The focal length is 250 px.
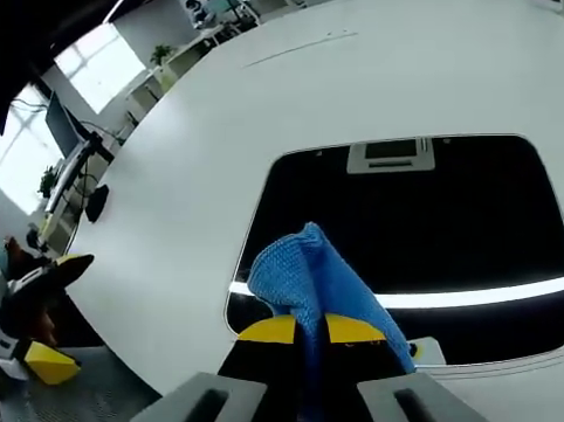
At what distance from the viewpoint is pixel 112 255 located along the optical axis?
0.302 metres

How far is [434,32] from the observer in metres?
0.259

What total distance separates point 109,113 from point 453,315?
5.352m

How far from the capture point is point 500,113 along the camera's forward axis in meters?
0.141

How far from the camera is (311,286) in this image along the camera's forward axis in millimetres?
106

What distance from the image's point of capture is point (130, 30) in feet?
11.156

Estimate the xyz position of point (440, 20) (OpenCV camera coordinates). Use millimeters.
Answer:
(287, -357, 280)

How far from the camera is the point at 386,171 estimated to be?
164 mm

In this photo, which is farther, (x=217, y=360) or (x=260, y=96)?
(x=260, y=96)

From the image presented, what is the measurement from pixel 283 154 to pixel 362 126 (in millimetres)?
77

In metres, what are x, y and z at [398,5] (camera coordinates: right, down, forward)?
(0.283, -0.523, 0.404)

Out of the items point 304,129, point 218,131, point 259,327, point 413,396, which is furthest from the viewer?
point 218,131

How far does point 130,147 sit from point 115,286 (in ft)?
1.524

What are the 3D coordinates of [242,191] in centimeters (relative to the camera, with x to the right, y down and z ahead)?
(-3.7, -1.9, 23.1)

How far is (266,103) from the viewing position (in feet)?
1.030

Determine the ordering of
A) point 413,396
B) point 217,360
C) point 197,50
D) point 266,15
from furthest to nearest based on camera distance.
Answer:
point 197,50
point 266,15
point 217,360
point 413,396

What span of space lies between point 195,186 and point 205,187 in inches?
0.79

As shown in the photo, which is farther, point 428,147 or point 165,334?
point 165,334

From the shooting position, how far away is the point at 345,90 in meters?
0.250

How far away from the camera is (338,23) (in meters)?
0.432

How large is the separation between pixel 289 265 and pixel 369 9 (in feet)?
2.205

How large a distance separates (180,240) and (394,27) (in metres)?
0.479
